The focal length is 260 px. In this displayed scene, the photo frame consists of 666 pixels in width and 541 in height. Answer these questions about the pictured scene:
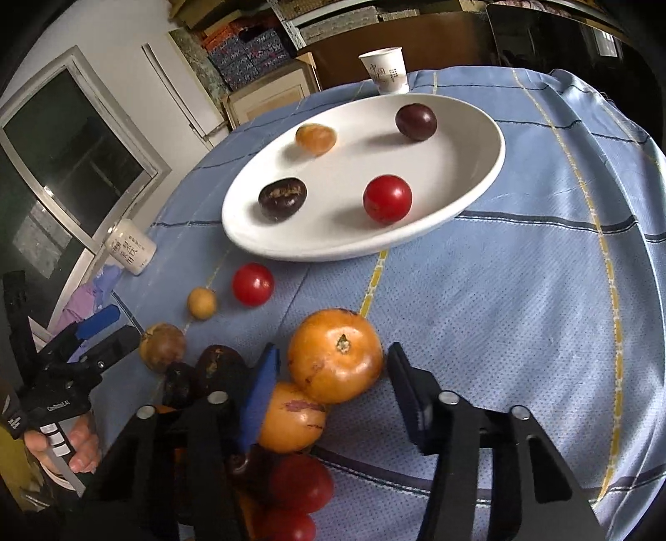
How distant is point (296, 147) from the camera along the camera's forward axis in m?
0.28

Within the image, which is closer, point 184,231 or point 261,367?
point 261,367

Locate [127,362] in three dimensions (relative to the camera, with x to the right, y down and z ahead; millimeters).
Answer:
(-248, 94, 221)

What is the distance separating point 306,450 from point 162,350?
13.3 cm

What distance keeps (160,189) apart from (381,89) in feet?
4.24

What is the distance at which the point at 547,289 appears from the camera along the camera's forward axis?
10.7 cm

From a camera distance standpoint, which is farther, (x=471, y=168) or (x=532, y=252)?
(x=471, y=168)

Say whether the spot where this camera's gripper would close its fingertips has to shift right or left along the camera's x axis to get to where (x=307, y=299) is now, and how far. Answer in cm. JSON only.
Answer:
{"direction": "left", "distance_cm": 1.9}

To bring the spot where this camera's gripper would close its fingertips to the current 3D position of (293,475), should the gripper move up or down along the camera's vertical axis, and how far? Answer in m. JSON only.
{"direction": "down", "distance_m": 0.047}

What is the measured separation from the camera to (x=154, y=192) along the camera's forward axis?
1.06 m

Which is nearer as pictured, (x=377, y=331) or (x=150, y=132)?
(x=377, y=331)

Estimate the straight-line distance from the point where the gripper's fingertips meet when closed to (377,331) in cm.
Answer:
2.6

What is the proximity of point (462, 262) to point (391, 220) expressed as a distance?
51 mm

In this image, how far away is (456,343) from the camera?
11.7 cm

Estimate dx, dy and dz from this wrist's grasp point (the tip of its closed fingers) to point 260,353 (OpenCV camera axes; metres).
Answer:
(-0.050, 0.009, 0.030)

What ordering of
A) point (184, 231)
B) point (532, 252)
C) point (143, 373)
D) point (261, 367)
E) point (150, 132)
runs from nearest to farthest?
point (261, 367) → point (532, 252) → point (143, 373) → point (184, 231) → point (150, 132)

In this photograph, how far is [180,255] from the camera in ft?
0.96

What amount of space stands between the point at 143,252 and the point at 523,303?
0.46 meters

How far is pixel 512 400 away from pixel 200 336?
0.723 feet

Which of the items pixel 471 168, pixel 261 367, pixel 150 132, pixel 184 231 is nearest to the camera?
pixel 261 367

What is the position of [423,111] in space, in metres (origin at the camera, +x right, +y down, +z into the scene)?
(0.080, -0.157, 0.185)

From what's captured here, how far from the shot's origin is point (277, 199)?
0.661ft

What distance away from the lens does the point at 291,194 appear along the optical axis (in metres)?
0.20

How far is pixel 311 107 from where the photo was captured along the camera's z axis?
0.44 metres

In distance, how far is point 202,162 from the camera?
0.52 meters

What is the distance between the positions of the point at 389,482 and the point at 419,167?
221 millimetres

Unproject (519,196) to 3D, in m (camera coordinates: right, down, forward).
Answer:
(0.135, -0.065, 0.145)
